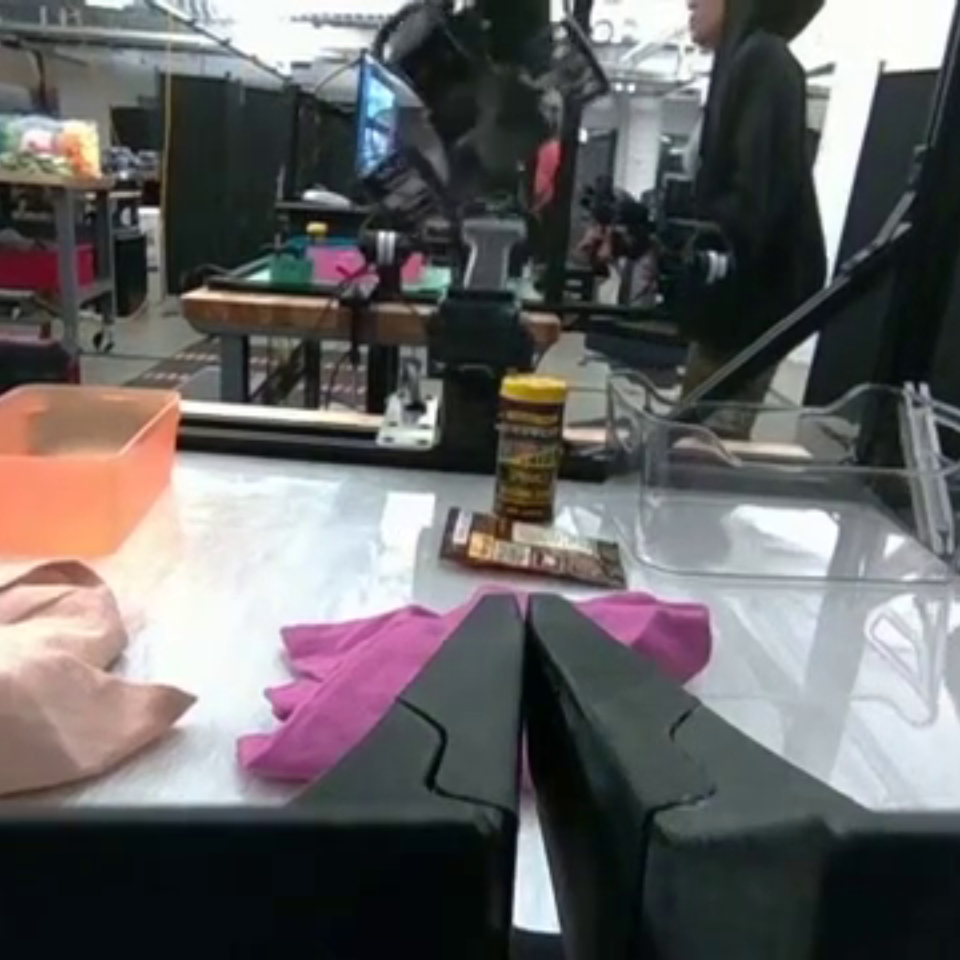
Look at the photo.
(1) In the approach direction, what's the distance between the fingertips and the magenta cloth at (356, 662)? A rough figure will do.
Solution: 0.24 m along the approach axis.
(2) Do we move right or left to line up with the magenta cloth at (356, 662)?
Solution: For the magenta cloth at (356, 662), it's left.
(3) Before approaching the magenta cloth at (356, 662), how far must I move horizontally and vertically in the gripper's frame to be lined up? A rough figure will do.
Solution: Go 0.05 m to the left and 0.15 m down.
